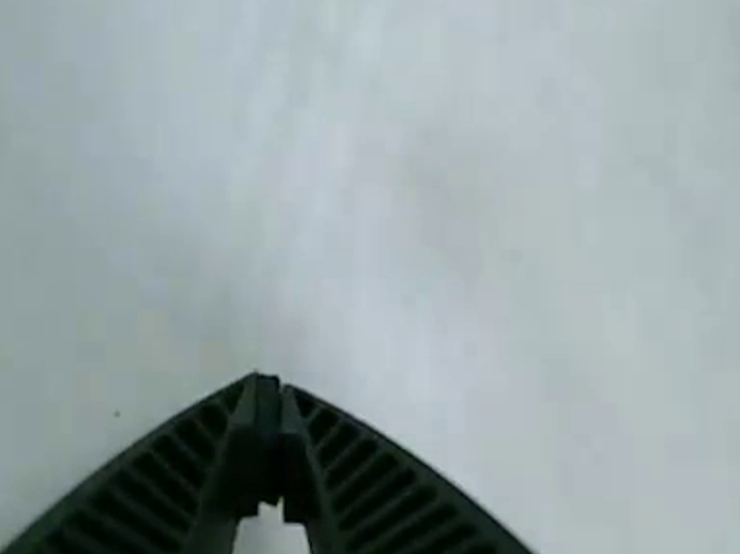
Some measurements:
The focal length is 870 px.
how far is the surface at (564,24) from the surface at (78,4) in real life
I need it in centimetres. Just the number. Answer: 8.8
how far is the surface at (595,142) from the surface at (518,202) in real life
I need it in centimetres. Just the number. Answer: 1.5
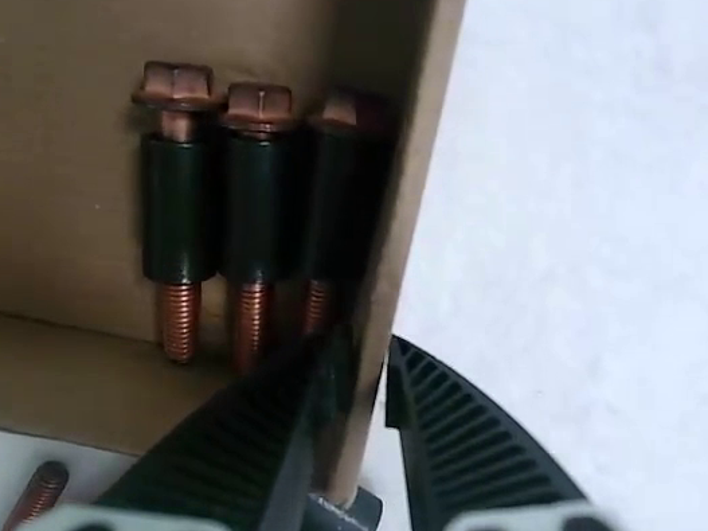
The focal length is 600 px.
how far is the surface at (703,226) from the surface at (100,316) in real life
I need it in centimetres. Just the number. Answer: 16.0
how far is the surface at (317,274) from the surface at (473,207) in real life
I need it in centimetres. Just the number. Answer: 4.4
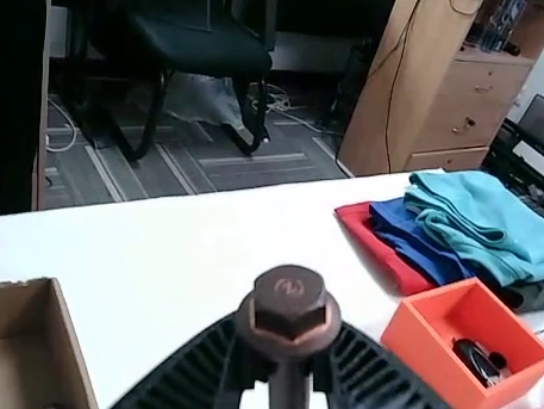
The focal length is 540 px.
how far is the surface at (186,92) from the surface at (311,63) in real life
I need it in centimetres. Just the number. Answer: 60.3
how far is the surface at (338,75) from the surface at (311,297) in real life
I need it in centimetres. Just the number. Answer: 246.7
